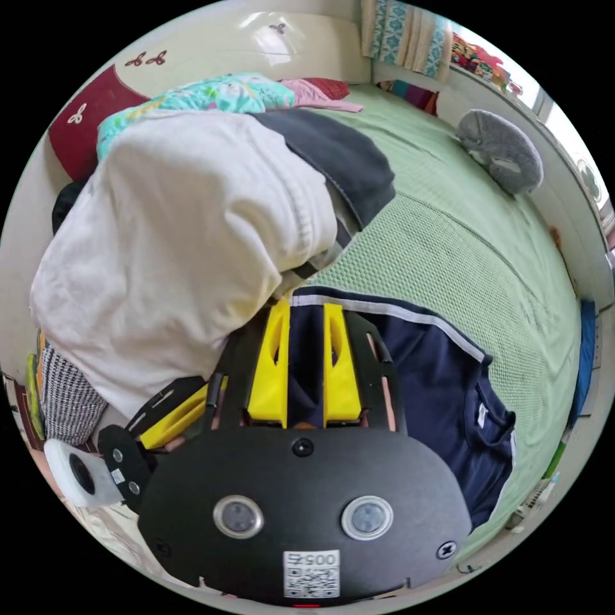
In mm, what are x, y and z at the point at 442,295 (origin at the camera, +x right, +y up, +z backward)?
(181, 24, -202)

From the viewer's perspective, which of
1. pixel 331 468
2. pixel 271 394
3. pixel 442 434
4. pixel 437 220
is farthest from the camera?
pixel 437 220

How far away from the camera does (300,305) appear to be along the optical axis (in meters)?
0.183

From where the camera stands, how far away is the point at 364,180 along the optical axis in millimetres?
87

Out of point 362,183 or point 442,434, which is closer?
point 362,183

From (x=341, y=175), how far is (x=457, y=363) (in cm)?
23.8

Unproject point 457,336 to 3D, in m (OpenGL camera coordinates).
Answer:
(0.182, -0.030, -0.175)

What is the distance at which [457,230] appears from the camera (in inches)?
9.08

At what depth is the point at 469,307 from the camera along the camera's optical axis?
7.76 inches

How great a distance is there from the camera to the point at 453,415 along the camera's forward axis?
6.41 inches

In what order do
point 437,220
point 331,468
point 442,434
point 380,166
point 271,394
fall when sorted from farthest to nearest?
point 437,220 > point 442,434 > point 380,166 > point 271,394 > point 331,468

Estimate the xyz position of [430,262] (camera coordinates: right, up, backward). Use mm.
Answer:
(173, 72, -214)

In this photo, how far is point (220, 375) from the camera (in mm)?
71

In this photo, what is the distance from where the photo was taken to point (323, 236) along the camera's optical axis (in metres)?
0.088

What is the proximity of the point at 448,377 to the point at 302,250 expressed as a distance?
8.92 inches

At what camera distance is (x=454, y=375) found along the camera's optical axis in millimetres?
173

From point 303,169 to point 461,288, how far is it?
0.264 meters

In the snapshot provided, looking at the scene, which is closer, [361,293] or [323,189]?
[323,189]

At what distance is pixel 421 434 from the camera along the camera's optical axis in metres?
0.161

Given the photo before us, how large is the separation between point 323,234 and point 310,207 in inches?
0.66

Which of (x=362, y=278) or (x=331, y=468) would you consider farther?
(x=362, y=278)

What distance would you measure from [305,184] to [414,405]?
232 millimetres

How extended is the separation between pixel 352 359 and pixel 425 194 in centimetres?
35.9
